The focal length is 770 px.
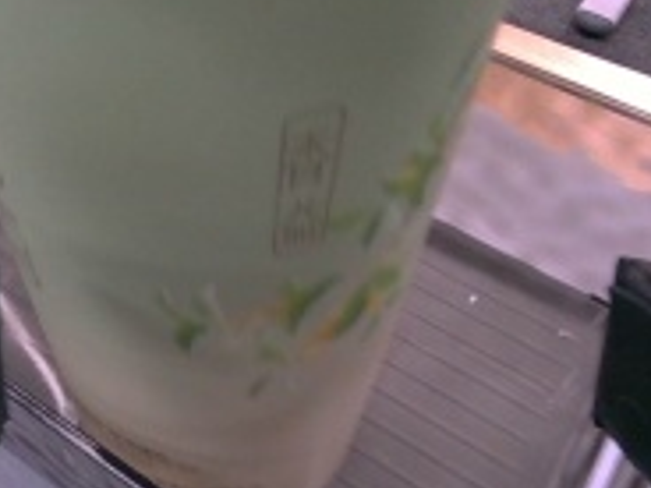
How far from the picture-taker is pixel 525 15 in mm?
1383

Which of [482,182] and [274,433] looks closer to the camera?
[274,433]

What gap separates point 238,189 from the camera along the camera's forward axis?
0.090 meters

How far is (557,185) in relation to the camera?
24.2cm

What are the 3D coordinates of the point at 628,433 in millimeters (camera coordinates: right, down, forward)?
(35, 22, 95)

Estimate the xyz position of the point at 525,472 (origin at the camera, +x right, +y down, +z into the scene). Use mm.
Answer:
(57, 66, 230)

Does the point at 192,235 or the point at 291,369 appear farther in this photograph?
the point at 291,369

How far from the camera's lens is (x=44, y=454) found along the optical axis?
17.8 cm

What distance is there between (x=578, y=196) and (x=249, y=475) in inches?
5.31

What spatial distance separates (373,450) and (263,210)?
15.2 centimetres

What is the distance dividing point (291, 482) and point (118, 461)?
56 millimetres

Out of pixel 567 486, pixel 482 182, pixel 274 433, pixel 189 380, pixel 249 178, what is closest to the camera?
pixel 249 178

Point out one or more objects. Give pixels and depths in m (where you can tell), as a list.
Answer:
- tray floor (528, 344): 0.254 m
- green bottle (210, 150)

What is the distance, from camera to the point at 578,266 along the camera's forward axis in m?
0.261

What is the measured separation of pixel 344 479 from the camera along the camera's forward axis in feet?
0.731

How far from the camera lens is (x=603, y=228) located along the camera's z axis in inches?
9.64

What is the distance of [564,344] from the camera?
255mm
